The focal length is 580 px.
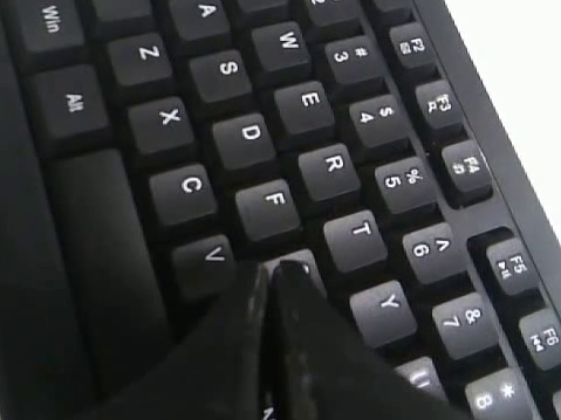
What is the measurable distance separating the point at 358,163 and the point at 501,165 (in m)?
0.043

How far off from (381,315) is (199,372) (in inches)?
3.12

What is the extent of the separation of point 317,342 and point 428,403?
20 mm

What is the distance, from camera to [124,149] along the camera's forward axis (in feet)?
0.470

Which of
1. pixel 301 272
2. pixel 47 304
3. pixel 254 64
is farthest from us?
pixel 254 64

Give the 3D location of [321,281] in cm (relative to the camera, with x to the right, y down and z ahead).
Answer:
(1.0, 1.8, 14.4)

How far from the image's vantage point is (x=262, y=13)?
160 millimetres

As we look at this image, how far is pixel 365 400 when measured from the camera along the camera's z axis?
68 mm

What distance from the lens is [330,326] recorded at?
90 millimetres

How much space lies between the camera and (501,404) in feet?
0.478

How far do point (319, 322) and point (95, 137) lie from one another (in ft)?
0.267

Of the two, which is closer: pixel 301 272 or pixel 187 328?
pixel 301 272

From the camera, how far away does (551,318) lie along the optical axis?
0.507 feet

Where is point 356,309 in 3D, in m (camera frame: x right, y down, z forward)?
(0.019, 0.024, 0.144)

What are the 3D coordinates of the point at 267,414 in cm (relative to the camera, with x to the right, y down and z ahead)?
(-0.3, 4.5, 13.1)

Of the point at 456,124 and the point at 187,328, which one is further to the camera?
the point at 456,124

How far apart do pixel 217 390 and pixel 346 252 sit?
82mm

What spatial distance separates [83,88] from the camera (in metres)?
0.143

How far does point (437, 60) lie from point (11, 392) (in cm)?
14.2

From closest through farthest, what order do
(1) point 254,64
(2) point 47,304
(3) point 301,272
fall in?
(3) point 301,272
(2) point 47,304
(1) point 254,64

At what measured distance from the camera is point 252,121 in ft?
0.494

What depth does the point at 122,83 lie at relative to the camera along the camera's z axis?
145 mm

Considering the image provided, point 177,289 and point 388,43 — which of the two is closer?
point 177,289
